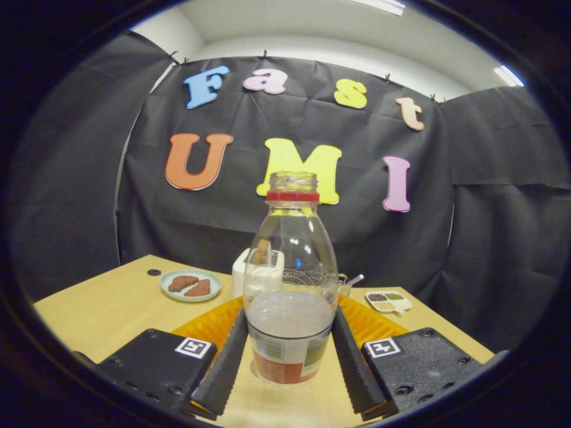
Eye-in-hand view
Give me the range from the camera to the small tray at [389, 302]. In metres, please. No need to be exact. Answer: It's 0.53 m away.
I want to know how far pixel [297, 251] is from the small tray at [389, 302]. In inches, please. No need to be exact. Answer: It comes to 26 in.
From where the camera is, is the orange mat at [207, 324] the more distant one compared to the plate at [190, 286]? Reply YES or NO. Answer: NO.
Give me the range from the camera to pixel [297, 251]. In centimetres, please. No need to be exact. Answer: Close to 9 cm.
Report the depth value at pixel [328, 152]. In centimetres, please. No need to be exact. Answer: About 81 cm from the camera.
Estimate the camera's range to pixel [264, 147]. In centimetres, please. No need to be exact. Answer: Estimated at 80 cm.
